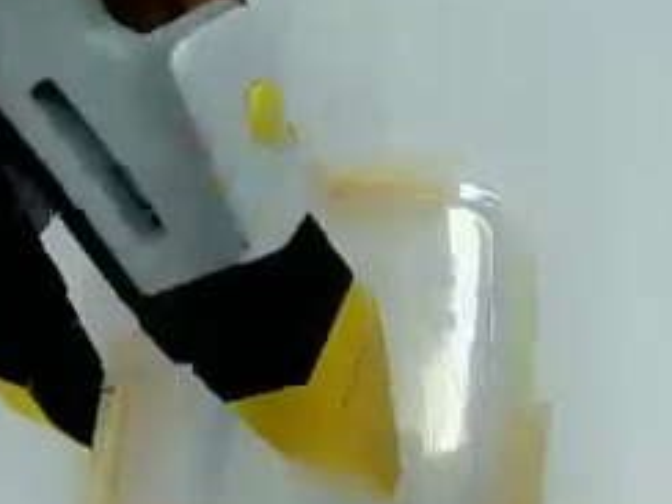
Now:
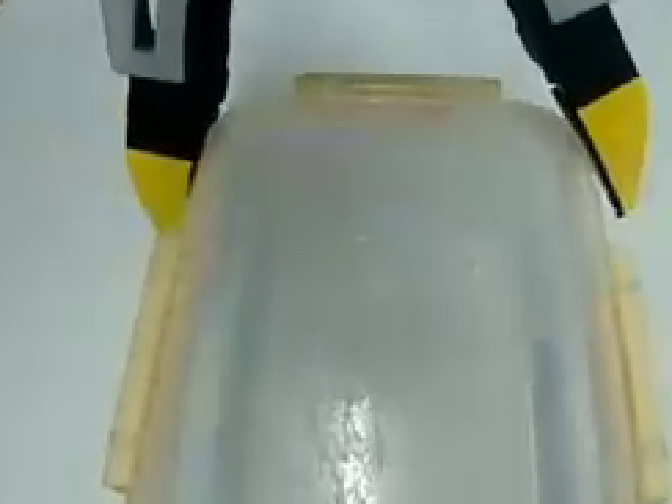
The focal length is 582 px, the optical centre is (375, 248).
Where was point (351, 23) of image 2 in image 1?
out of view
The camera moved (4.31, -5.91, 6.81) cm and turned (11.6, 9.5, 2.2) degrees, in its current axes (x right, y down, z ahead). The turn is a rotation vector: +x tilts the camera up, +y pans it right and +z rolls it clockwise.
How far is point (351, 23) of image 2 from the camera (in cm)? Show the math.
Match in image 1: out of view, so can't triangulate
Depth ≈ 31.3 cm
